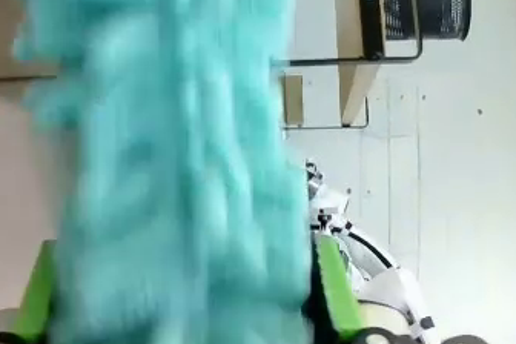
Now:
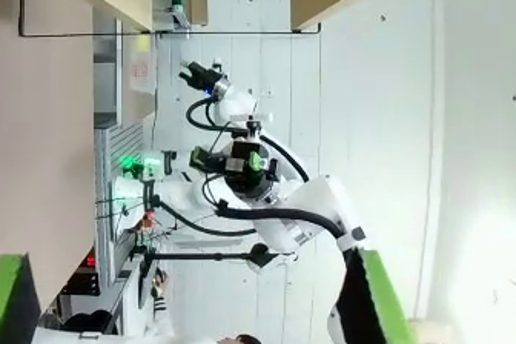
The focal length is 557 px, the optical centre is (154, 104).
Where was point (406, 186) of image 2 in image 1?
[504, 282]
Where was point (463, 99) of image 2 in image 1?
out of view
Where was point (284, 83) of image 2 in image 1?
[383, 182]
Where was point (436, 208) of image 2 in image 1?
out of view
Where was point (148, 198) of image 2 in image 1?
hidden
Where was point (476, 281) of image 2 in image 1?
out of view
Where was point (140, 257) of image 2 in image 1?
out of view
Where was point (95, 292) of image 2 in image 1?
out of view
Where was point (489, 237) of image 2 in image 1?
out of view
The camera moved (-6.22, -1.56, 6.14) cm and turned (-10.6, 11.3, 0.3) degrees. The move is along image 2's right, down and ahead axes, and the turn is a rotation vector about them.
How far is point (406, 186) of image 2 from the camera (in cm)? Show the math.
Match in image 1: (504, 282)
Lens distortion: too large to triangulate
Depth ~ 337.6 cm
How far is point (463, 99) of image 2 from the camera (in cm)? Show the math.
Match in image 1: out of view, so can't triangulate
Depth ~ 298.5 cm
